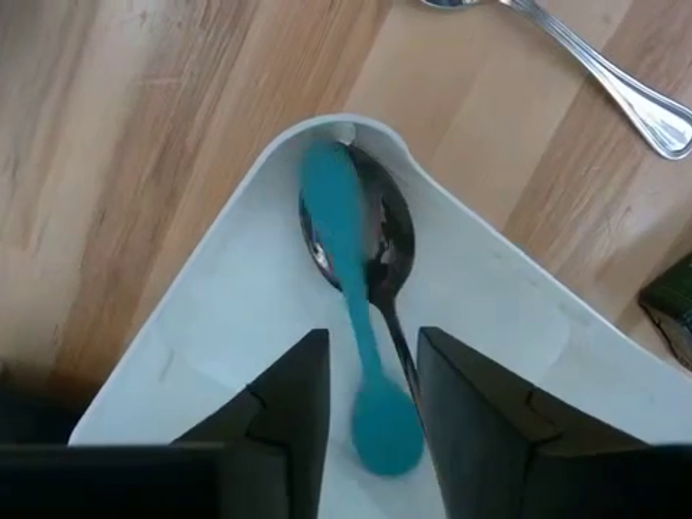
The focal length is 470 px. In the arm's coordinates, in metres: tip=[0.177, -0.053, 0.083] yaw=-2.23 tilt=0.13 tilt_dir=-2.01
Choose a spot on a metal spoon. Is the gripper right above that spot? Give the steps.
Metal spoon: at (385, 238)
Spot straight below the gripper: (342, 259)
Error right in the picture ≈ 0.017 m
Error up in the picture ≈ 0.006 m
Picture right, in the arm's axes = (cos(yaw), sin(yaw)) = (cos(-2.23), sin(-2.23)) = (-0.612, -0.790)
Picture up, in the arm's axes = (-sin(yaw), cos(yaw)) = (0.790, -0.612)
Move = error right × picture right + error up × picture up = 0.017 × (-0.612, -0.790) + 0.006 × (0.790, -0.612) = (-0.006, -0.017) m
Goal = tip + move = (0.177, -0.053) + (-0.006, -0.017) = (0.171, -0.070) m
Length of the move = √((-0.006)² + (-0.017)²) = 0.018 m
Lined up (within 0.02 m)? 0.018 < 0.02, so yes
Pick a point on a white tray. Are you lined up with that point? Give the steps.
White tray: at (234, 332)
Spot straight below the gripper: (342, 259)
Error right in the picture ≈ -0.045 m
Error up in the picture ≈ -0.043 m
Picture right, in the arm's axes = (cos(yaw), sin(yaw)) = (cos(-2.23), sin(-2.23)) = (-0.612, -0.790)
Picture up, in the arm's axes = (-sin(yaw), cos(yaw)) = (0.790, -0.612)
Move = error right × picture right + error up × picture up = -0.045 × (-0.612, -0.790) + (-0.043) × (0.790, -0.612) = (-0.006, 0.062) m
Goal = tip + move = (0.177, -0.053) + (-0.006, 0.062) = (0.171, 0.009) m
Length of the move = √((-0.006)² + 0.062²) = 0.062 m
Lined up (within 0.02 m)? 0.062 ≥ 0.02, so no
